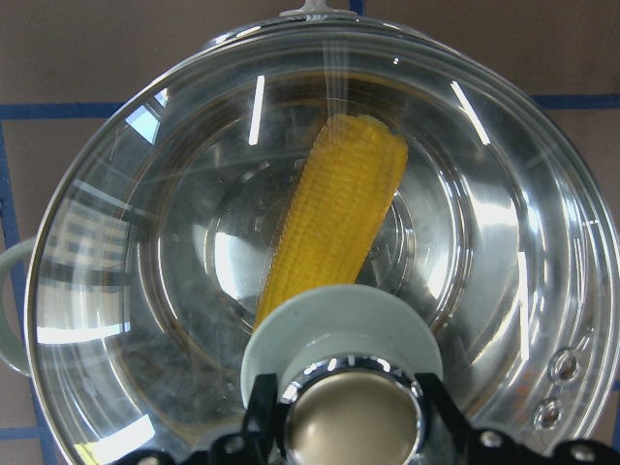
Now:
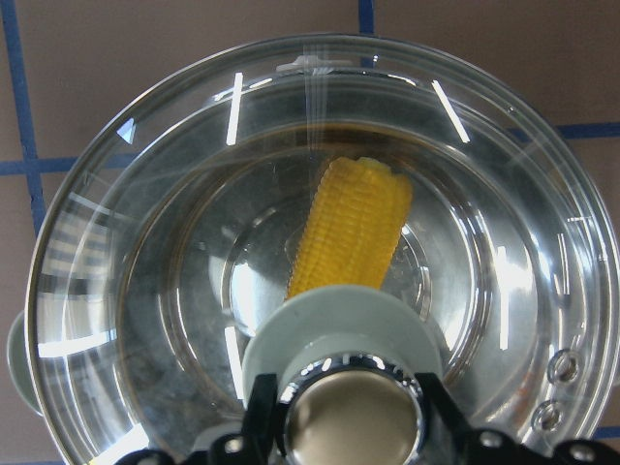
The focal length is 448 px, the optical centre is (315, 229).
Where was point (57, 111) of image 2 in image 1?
[22, 53]
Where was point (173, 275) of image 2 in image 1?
[161, 231]
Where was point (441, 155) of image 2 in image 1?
[445, 113]
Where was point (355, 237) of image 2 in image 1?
[352, 195]
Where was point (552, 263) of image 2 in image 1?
[544, 223]
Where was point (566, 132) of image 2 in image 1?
[545, 102]
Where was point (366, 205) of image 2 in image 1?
[365, 162]
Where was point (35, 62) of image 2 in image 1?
out of view
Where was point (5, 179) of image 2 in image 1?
out of view
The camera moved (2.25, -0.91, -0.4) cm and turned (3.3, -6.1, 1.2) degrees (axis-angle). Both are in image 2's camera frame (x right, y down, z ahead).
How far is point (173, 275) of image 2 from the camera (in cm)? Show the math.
Same point in image 1: (161, 231)
Lens distortion: small
With the camera's turn undone = (161, 231) rotated by (-3.3, 6.1, -1.2) degrees = (213, 259)
Parallax in x = 213 - 173 = 40 px
Pixels from centre = 213 - 315 = -102 px
Depth = (focal length * move right - pixels from centre * move ahead) / parallax = (448 * 2.25 - (-102) * (-0.4)) / 40 = (1008 - 40.8) / 40 = 967.2 / 40 = 24.2 cm
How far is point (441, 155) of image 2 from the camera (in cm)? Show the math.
Same point in image 1: (445, 113)
Lens distortion: small
With the camera's turn undone = (445, 113) rotated by (-3.3, 6.1, -1.2) degrees = (494, 133)
Parallax in x = 494 - 441 = 53 px
Pixels from centre = 494 - 315 = 179 px
Depth = (focal length * move right - pixels from centre * move ahead) / parallax = (448 * 2.25 - 179 * (-0.4)) / 53 = (1008 - (-71.6)) / 53 = 1079.6 / 53 = 20.4 cm
